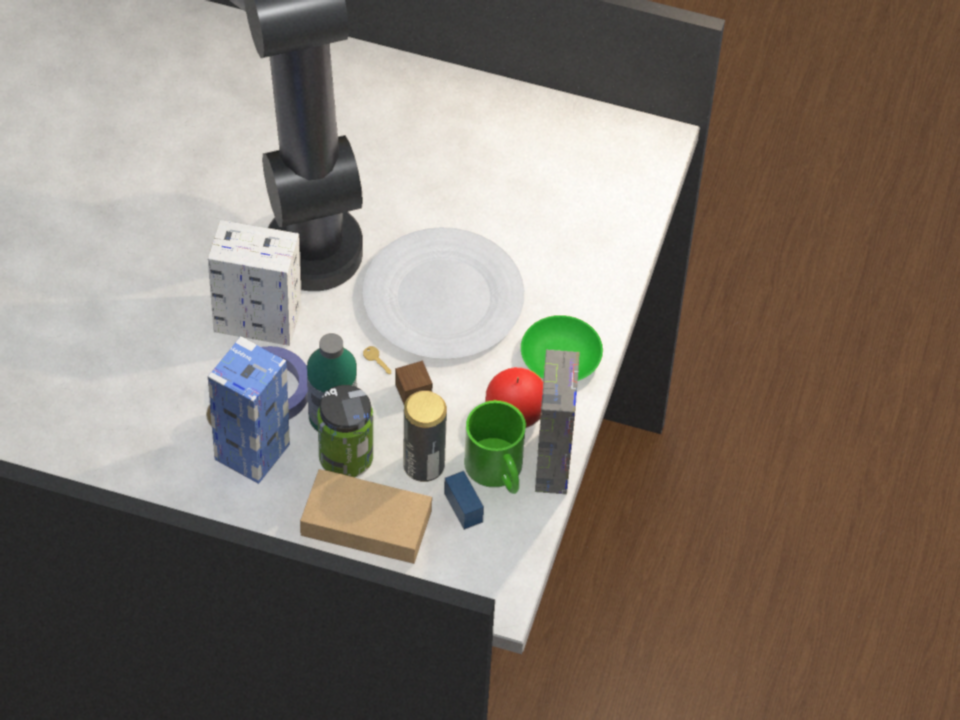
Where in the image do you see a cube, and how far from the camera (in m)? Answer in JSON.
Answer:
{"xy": [412, 380], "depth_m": 3.692}

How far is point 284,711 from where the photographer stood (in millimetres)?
3365

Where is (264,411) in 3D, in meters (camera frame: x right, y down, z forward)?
(-0.262, 0.063, 3.536)

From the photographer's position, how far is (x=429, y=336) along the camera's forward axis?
3.769 m

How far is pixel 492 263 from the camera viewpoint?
3834 millimetres

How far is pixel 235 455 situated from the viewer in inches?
142.43

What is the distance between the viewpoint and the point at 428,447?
3.581 metres

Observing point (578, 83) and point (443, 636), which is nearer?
point (443, 636)

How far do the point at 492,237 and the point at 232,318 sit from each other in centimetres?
37.7

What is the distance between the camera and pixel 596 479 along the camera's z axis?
179.92 inches

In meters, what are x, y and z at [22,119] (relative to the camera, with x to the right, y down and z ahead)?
(-0.623, -0.328, 3.962)

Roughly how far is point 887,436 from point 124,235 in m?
1.393

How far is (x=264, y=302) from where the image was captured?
3.692 m

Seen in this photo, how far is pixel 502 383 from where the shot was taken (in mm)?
3654

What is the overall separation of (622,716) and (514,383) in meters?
0.865

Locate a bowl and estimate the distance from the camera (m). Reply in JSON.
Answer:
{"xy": [561, 339], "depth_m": 3.776}

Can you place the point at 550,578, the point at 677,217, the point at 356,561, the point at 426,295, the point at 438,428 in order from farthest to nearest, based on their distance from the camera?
the point at 550,578 → the point at 677,217 → the point at 426,295 → the point at 438,428 → the point at 356,561

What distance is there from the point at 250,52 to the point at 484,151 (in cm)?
36.6

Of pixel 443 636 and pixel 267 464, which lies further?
pixel 267 464
